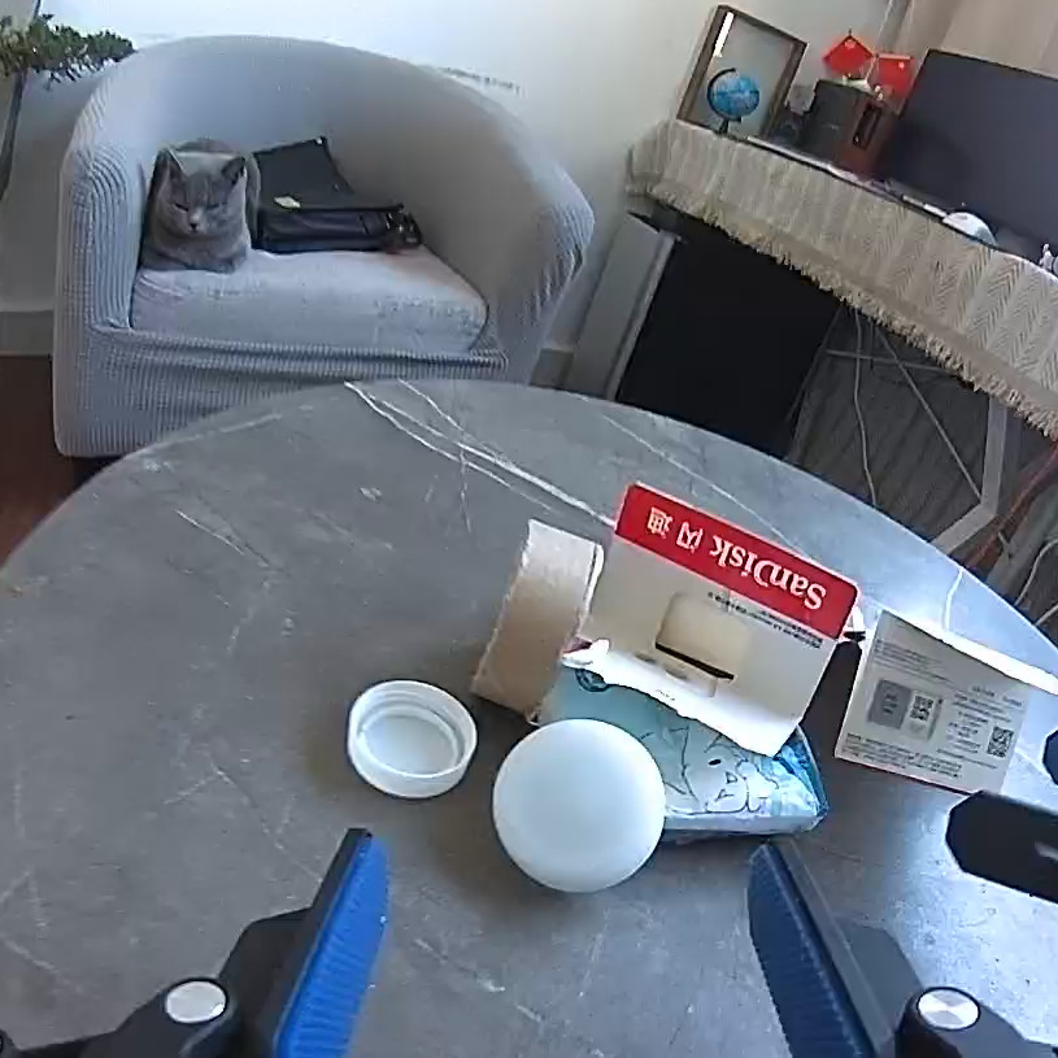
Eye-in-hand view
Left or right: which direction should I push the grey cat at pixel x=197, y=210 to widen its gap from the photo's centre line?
Left
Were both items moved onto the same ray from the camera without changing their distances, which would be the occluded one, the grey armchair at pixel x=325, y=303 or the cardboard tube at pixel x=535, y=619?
The grey armchair
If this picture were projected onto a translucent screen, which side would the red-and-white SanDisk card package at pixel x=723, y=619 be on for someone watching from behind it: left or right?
Left
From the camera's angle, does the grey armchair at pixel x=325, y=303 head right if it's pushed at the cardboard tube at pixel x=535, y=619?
Yes
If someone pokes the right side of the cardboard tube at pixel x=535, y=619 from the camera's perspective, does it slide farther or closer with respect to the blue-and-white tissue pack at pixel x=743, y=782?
Farther
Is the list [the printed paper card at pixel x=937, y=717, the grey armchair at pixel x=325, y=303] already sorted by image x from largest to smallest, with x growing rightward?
Yes
